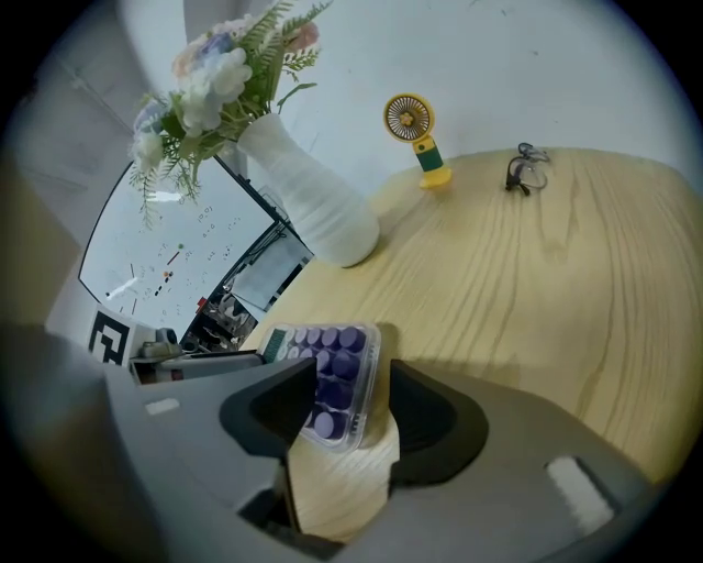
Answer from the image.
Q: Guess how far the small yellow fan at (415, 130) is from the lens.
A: 18.7 cm.
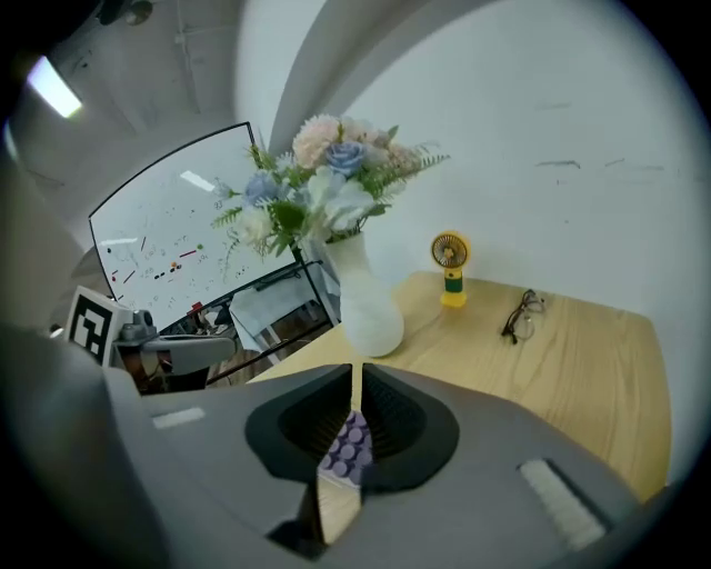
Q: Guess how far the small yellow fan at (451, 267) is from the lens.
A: 29.6 cm.
